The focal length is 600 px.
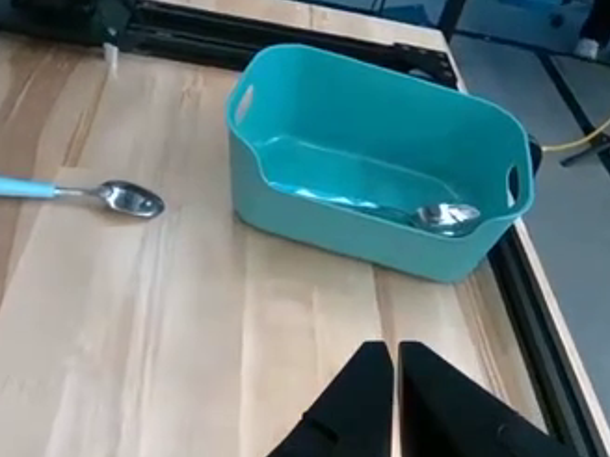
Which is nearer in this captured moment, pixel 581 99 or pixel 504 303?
pixel 504 303

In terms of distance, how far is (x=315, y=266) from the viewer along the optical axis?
0.413 meters

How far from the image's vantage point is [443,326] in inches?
15.59

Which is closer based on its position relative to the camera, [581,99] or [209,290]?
[209,290]

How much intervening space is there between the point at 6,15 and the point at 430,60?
0.401 m

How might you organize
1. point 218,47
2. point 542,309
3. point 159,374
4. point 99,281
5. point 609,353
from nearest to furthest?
point 159,374 → point 99,281 → point 542,309 → point 218,47 → point 609,353

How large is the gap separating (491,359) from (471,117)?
0.632 ft

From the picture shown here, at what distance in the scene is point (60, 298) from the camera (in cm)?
35.5

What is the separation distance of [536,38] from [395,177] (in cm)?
306.9

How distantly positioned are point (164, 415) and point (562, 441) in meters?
0.228

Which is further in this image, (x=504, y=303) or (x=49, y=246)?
(x=504, y=303)

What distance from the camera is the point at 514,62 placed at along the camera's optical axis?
2968mm

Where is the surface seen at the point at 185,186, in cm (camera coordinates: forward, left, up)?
(44.9, 8.7, 3.0)

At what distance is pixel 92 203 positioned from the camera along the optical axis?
417 millimetres

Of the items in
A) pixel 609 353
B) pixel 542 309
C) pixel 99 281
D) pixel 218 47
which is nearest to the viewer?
pixel 99 281

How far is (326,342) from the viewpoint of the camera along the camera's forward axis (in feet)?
1.204

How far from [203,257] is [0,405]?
148 millimetres

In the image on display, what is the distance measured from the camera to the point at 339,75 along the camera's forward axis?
1.572 ft

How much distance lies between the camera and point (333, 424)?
2.78 inches

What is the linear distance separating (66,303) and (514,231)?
32.3 centimetres

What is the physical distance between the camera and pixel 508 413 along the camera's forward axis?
0.074 m

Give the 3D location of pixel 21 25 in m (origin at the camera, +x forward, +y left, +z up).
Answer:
(0.528, 0.237, 0.170)

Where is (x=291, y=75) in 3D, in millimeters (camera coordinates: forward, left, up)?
(478, 10, 118)
